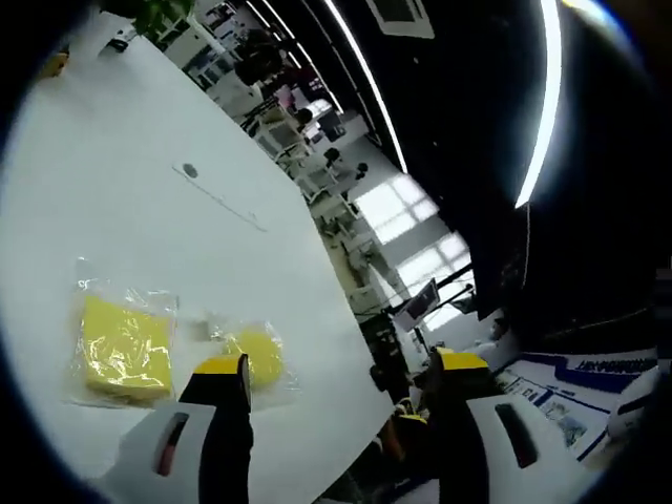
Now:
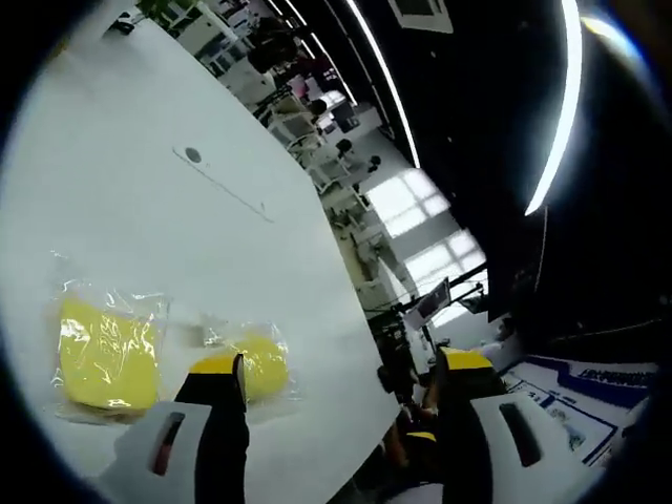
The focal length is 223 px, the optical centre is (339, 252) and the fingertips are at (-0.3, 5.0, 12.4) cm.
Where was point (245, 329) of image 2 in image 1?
[243, 325]
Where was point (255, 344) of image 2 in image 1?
[253, 339]
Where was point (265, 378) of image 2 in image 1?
[263, 367]
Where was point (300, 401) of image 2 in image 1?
[297, 391]
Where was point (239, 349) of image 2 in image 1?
[241, 344]
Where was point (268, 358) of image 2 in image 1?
[266, 353]
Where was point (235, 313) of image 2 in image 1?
[235, 312]
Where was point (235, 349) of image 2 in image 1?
[236, 342]
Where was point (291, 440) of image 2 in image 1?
[289, 428]
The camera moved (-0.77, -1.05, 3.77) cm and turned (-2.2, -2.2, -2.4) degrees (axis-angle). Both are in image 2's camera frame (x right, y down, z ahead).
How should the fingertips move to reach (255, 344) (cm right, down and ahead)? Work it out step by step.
Same point in image 1: (253, 339)
Lens distortion: too large to triangulate
Depth by eye ≈ 22.9 cm
Right of the camera ≈ -9.7 cm
Down from the camera ≈ 10.7 cm
Offset = (right, down, depth) − fingertips = (-9.7, 10.7, 22.9) − (-0.3, 5.0, 12.4) = (-9.4, 5.7, 10.5) cm
Would closing now pinch that exact spot? no
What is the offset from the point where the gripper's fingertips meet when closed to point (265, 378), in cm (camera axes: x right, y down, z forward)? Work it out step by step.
Same point in image 1: (263, 367)
Lens distortion: too large to triangulate
Depth by eye ≈ 21.0 cm
Right of the camera ≈ -8.4 cm
Down from the camera ≈ 14.1 cm
Offset = (right, down, depth) − fingertips = (-8.4, 14.1, 21.0) − (-0.3, 5.0, 12.4) = (-8.1, 9.1, 8.6) cm
Would closing now pinch that exact spot? no
